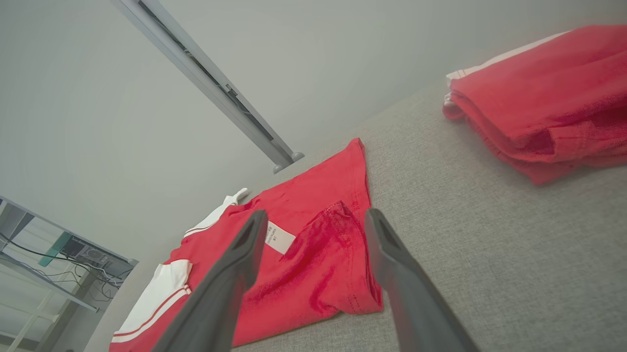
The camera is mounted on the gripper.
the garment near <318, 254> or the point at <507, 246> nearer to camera the point at <507, 246>
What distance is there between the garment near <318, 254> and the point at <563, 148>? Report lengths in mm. about 189 millimetres
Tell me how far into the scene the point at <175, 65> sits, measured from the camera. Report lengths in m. about 0.568 metres
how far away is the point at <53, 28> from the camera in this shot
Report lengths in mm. about 503 millimetres
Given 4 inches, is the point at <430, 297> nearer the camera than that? yes
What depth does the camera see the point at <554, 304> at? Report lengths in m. about 0.122 metres
